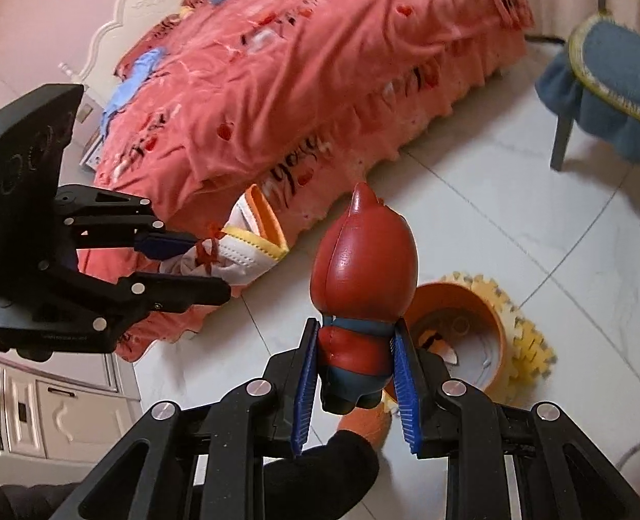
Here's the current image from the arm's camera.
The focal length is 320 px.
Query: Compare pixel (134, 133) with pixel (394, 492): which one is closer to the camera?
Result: pixel (394, 492)
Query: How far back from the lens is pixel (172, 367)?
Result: approximately 47.0 inches
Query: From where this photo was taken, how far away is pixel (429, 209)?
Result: approximately 35.4 inches
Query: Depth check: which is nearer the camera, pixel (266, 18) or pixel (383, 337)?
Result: pixel (383, 337)
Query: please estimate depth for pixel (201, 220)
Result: approximately 30.5 inches
